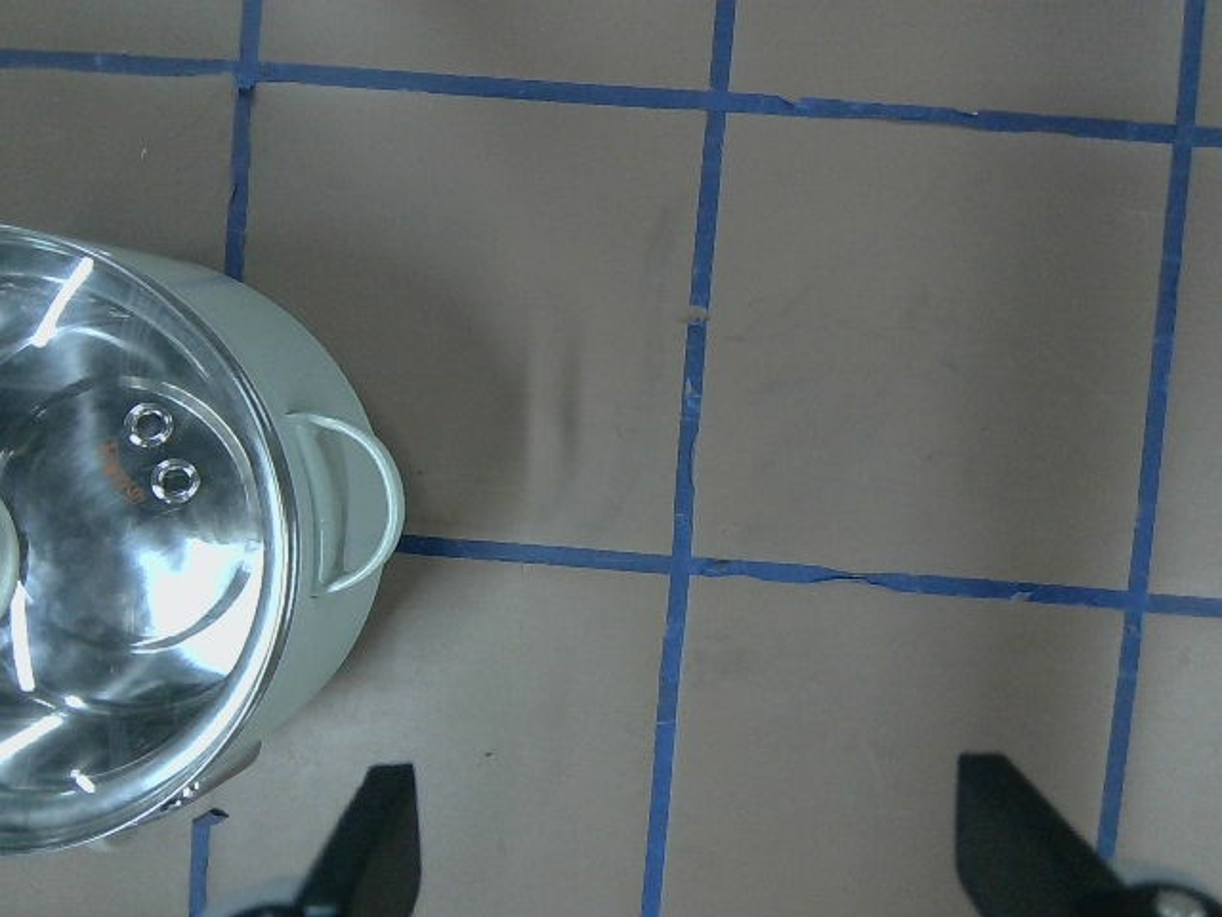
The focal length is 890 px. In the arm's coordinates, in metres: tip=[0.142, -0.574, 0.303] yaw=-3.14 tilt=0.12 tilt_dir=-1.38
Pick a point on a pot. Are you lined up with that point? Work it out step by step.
Pot: pixel (201, 491)
Going straight down, the gripper lands at: (654, 573)
Offset right in the image ≈ -0.218 m
Offset up in the image ≈ 0.048 m
Image right, in the arm's axes = (cos(yaw), sin(yaw)) = (cos(-3.14), sin(-3.14)) = (-1.000, -0.002)
Image up, in the arm's axes = (-sin(yaw), cos(yaw)) = (0.002, -1.000)
Move = offset right × image right + offset up × image up = -0.218 × (-1.000, -0.002) + 0.048 × (0.002, -1.000) = (0.218, -0.048) m
Target = tip + move = (0.142, -0.574) + (0.218, -0.048) = (0.360, -0.622) m
Distance to move = √(0.218² + (-0.048)²) = 0.223 m
Lined up (within 0.02 m)? 0.223 ≥ 0.02, so no
